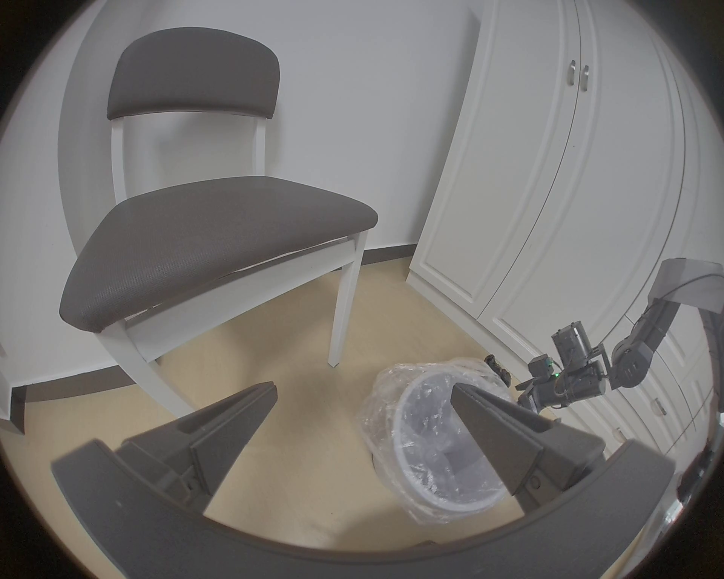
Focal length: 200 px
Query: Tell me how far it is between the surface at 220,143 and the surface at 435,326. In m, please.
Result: The distance is about 0.972 meters.
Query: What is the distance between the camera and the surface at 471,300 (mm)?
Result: It's roughly 719 millimeters from the lens.
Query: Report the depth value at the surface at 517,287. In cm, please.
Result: I'd say 56.0 centimeters.
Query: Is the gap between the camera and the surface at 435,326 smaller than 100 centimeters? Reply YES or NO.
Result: YES
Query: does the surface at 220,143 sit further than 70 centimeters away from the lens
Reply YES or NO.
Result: NO
